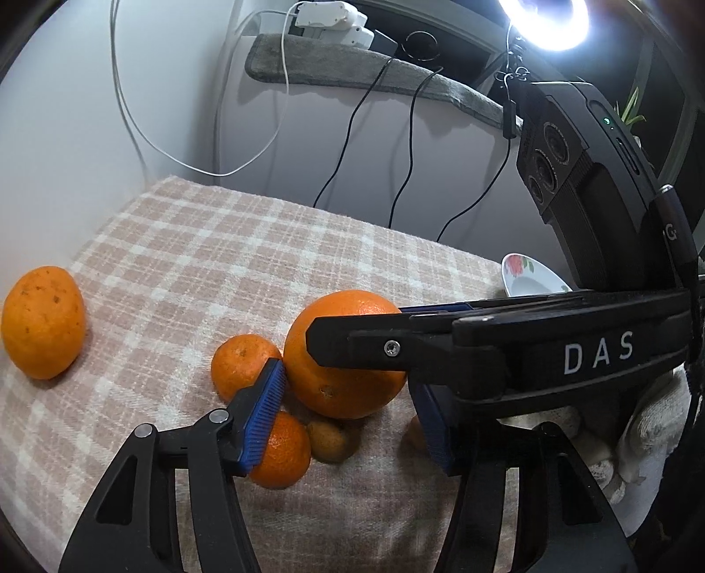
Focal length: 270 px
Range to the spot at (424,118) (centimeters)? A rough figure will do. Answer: Approximately 34 cm.
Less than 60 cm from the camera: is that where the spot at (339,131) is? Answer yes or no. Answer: Yes.
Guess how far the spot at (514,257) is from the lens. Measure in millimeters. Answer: 271 mm, roughly.
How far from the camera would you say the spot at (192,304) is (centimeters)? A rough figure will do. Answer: The spot at (192,304) sits about 16 cm away.
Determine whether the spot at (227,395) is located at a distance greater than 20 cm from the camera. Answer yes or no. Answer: No.
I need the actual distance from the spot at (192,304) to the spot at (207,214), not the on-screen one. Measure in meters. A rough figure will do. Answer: I get 0.11 m.
